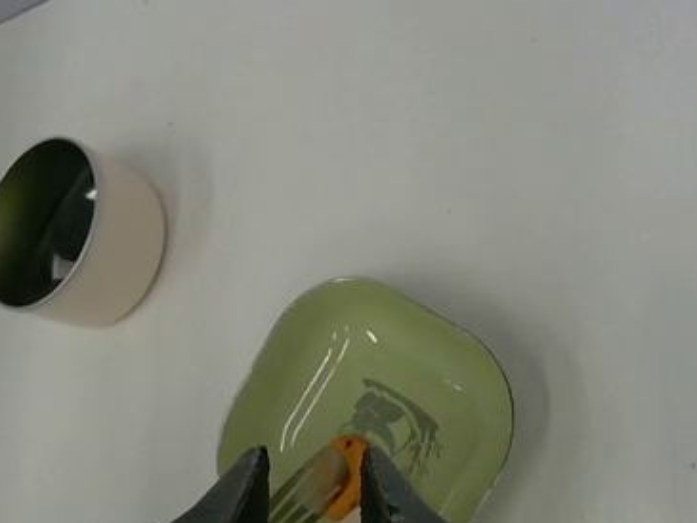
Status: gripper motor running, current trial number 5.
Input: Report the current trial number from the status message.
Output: Trial 5
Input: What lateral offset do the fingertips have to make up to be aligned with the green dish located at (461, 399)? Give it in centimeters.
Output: 6.7 to the right
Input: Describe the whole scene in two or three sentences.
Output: A green, rounded-square dish sits on a pale surface, with an orange object between dark gripper fingers at the bottom of the view. To the upper left is a pale beige cylindrical container with a dark interior, tipped toward the left in the view.
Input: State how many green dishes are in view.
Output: One green dish
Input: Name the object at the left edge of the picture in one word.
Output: Cup
